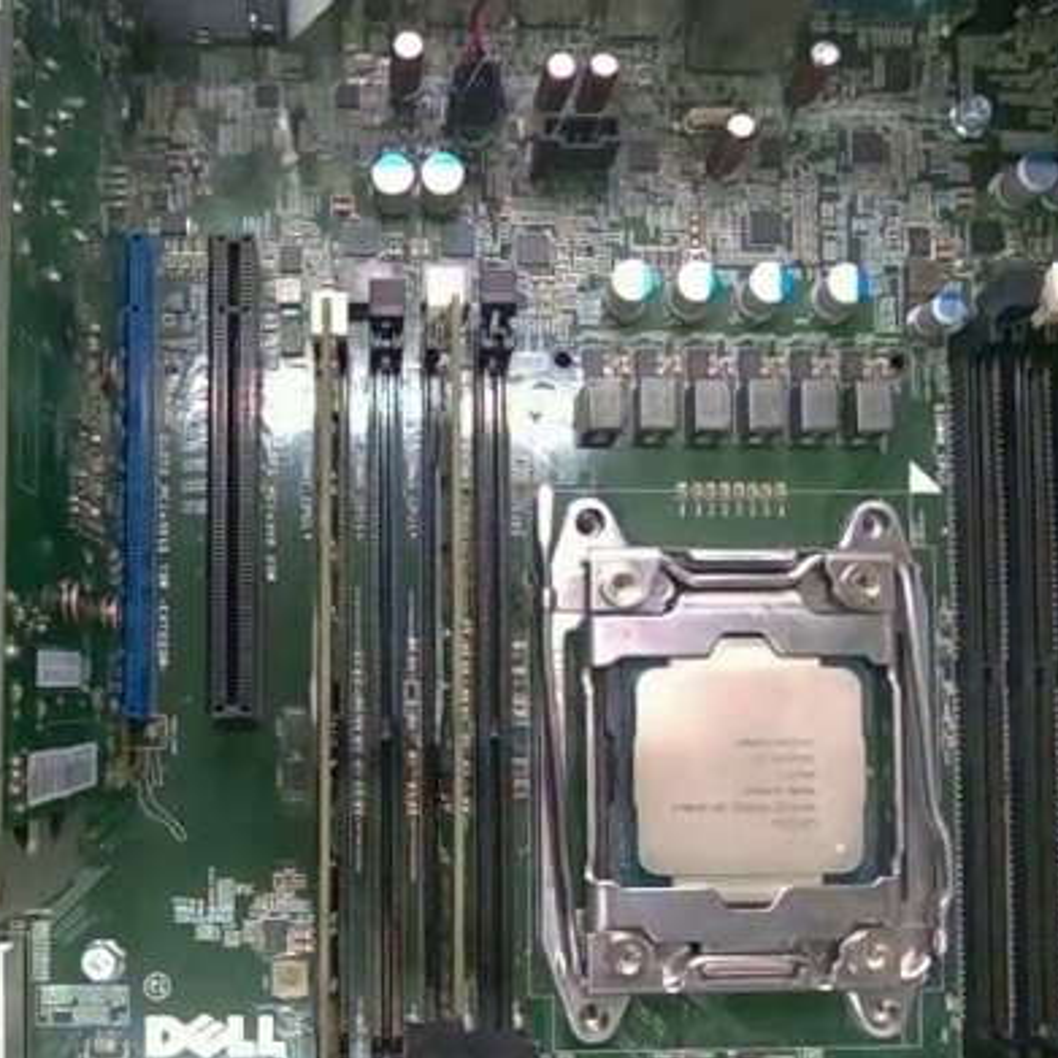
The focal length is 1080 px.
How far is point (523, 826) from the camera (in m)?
0.204
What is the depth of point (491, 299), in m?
0.189
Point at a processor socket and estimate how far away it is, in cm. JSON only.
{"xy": [742, 759], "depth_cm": 19.9}
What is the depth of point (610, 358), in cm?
20.8
